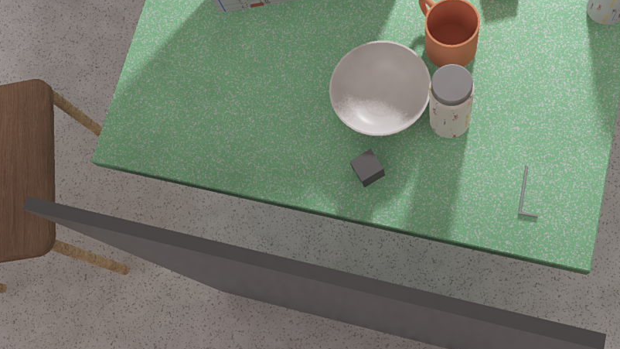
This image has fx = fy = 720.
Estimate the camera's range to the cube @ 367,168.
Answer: 106.2 centimetres
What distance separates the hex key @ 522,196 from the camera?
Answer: 104.6 centimetres
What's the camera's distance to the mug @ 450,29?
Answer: 113.5 centimetres
